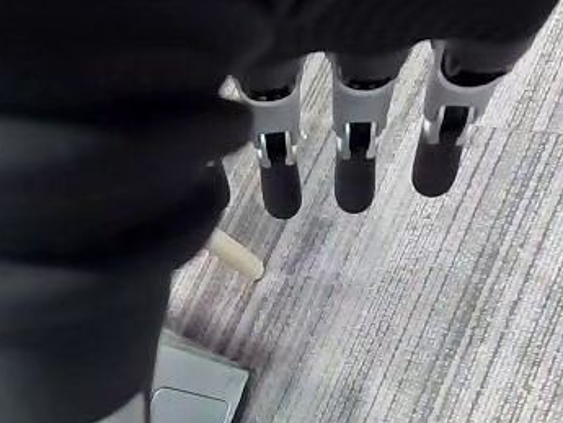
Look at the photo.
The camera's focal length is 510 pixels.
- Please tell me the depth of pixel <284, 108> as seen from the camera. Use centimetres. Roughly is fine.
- I'd estimate 16cm.
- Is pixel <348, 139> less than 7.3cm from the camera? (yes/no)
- no
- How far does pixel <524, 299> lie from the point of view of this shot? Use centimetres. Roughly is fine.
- 42cm or so.
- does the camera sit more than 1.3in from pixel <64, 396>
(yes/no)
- yes
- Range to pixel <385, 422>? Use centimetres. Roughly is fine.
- About 42cm from the camera.
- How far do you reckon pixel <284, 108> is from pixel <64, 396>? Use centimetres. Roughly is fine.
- Close to 11cm.
